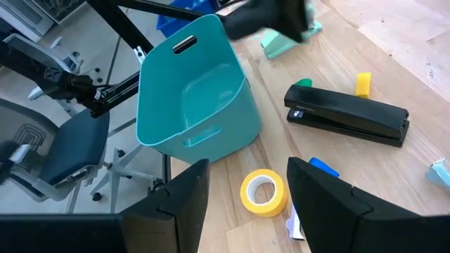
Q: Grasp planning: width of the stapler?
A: Around 0.056 metres
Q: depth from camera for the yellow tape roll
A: Around 0.329 metres
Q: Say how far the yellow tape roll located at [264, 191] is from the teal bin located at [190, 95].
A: Around 0.307 metres
